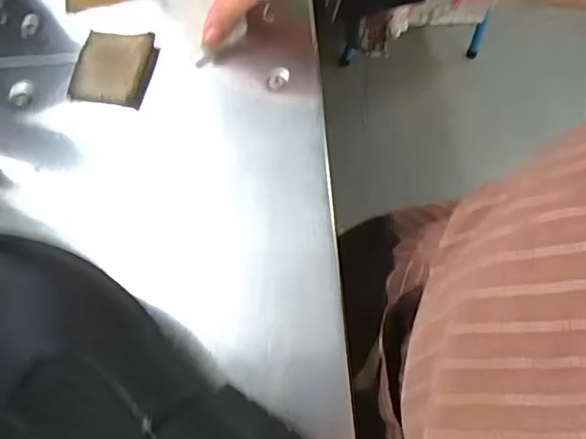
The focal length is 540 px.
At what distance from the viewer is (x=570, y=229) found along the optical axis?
17.1 centimetres

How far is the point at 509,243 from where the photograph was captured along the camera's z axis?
188 millimetres

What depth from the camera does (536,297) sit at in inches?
6.85

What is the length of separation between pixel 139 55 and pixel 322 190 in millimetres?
165

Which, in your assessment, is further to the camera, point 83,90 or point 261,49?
point 261,49

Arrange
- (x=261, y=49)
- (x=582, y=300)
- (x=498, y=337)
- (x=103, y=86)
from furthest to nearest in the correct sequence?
(x=261, y=49), (x=103, y=86), (x=498, y=337), (x=582, y=300)

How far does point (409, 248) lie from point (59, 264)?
0.935 ft

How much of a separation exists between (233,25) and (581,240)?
0.288 metres

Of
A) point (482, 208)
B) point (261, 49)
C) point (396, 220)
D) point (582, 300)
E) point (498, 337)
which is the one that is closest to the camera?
point (582, 300)

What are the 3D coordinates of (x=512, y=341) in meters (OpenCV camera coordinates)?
(0.073, 0.041, 0.180)

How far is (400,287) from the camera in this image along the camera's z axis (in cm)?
41.4

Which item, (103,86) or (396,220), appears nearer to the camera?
(103,86)

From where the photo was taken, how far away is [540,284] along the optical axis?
17.4 cm

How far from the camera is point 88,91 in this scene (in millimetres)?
379

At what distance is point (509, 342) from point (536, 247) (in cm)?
3.3

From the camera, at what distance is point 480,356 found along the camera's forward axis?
0.189 metres

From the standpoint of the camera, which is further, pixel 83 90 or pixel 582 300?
pixel 83 90

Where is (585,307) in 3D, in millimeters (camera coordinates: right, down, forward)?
(88, 27, 162)

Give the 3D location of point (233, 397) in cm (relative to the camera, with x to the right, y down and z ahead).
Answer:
(-3.0, 8.8, 26.7)

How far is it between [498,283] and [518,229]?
2.0 centimetres

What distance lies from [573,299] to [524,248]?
2.4cm

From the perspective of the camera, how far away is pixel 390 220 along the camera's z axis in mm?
505

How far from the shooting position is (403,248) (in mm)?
468
